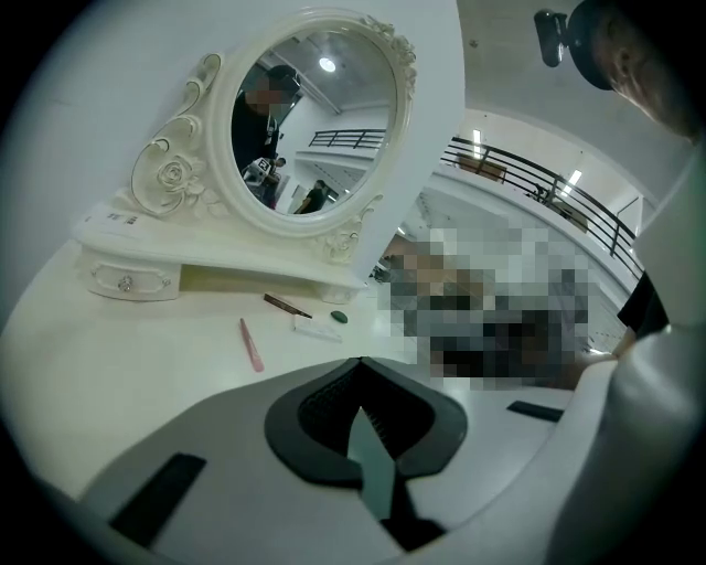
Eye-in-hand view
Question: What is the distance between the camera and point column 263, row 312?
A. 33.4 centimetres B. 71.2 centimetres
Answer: A

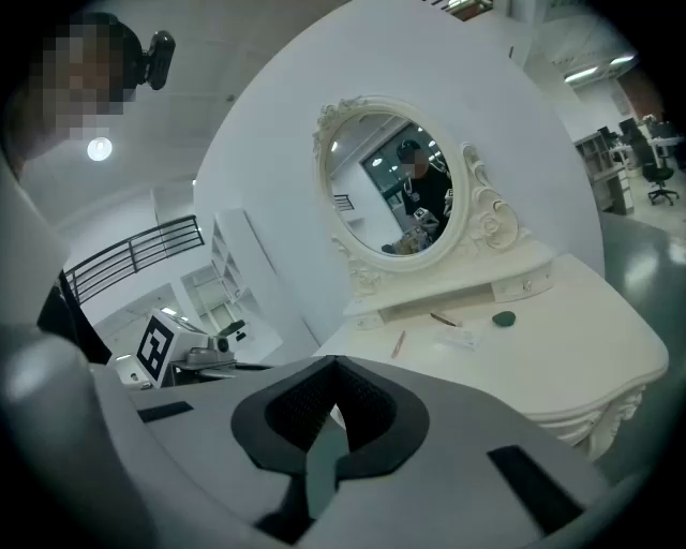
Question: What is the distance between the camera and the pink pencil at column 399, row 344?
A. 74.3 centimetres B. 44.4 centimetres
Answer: B

